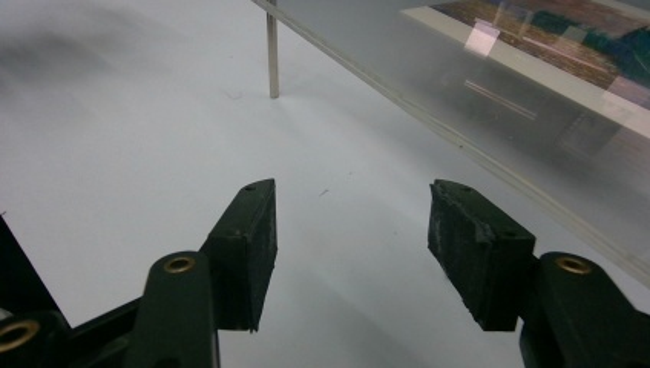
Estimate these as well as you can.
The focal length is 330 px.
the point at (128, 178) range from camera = 18.6 cm
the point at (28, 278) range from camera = 15.0 cm
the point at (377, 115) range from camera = 21.2 cm
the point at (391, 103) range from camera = 21.9 cm
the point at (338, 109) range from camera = 21.7 cm
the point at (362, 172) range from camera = 18.3 cm
